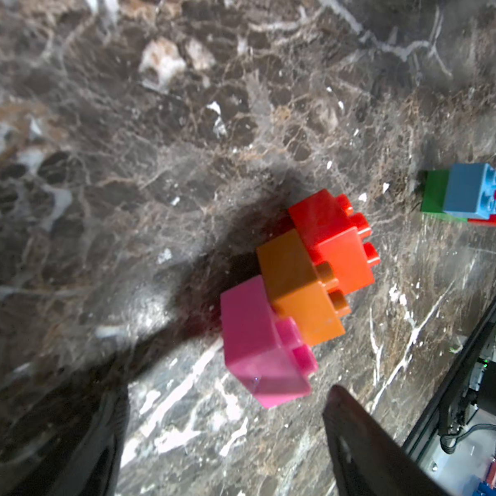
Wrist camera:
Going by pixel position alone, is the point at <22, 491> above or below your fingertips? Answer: Below
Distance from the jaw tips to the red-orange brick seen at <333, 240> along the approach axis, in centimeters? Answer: 3.1 centimeters
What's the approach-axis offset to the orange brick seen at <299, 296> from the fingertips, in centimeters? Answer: 1.5 centimeters
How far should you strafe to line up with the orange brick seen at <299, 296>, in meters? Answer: Right: 0.027 meters
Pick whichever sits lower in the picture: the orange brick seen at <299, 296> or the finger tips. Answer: The finger tips
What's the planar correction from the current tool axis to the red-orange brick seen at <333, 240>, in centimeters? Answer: Right: 4.2 centimeters, up: 4.1 centimeters
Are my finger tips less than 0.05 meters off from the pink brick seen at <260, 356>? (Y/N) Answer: Y
